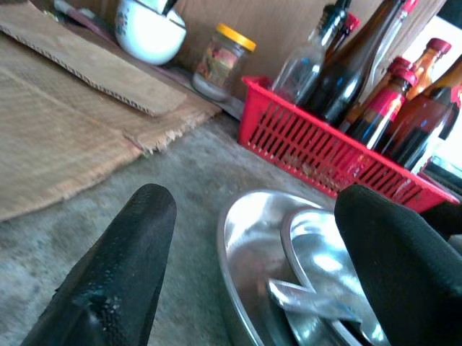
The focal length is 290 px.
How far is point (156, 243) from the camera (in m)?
0.073
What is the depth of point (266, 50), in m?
0.546
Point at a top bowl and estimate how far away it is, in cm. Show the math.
Position in the image: (151, 36)
Opposite edges: (115, 25), (182, 42)
Size in pixels = sqrt((182 - 115)^2 + (42 - 25)^2) = 69 px
Actual size: about 10.9 cm
Depth = focal length * actual size / size in pixels = 290 * 10.9 / 69 = 45.8 cm
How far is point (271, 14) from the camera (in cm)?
52.4
